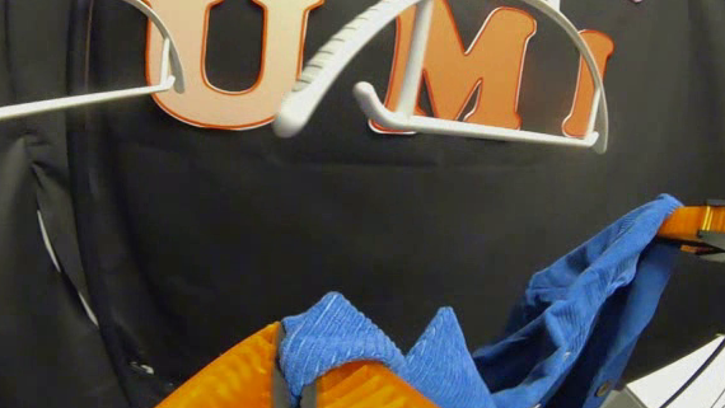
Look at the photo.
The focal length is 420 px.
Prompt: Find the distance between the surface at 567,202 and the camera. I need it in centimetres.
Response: about 94.7 cm

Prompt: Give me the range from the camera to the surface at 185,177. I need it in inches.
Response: about 27.6 in

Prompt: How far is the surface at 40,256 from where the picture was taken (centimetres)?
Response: about 64.5 cm

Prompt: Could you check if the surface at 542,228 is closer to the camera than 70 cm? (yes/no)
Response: no

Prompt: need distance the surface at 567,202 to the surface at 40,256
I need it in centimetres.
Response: about 121.7 cm

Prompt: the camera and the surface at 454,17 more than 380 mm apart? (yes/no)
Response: yes

